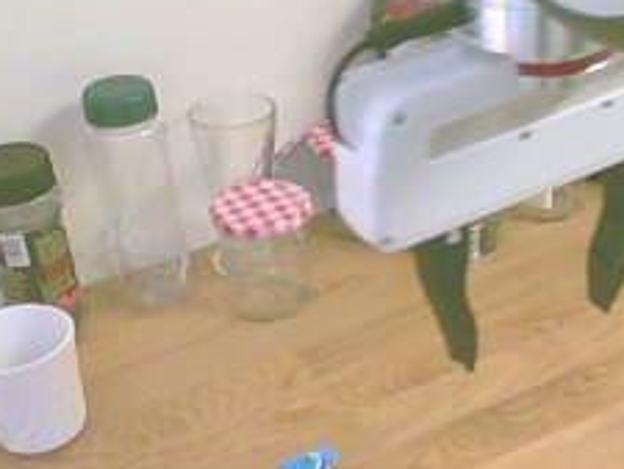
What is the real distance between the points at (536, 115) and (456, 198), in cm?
5.0
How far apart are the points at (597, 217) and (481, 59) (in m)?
0.14
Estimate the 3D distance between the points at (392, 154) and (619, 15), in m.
0.16
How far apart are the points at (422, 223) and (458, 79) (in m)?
0.07
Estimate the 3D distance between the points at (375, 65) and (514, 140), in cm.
7.5
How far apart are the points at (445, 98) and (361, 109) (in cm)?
3.4
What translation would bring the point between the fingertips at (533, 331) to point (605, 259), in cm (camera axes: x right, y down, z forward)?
3.5, -3.7, -1.5
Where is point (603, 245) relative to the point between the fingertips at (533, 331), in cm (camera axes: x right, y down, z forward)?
3.3, -4.4, -1.7
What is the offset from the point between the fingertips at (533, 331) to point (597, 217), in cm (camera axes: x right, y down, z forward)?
2.9, -5.8, -2.2
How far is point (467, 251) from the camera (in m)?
0.51
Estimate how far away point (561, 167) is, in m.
0.49
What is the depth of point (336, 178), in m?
0.48
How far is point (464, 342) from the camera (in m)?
0.54
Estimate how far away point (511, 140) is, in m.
0.47
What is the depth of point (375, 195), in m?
0.46
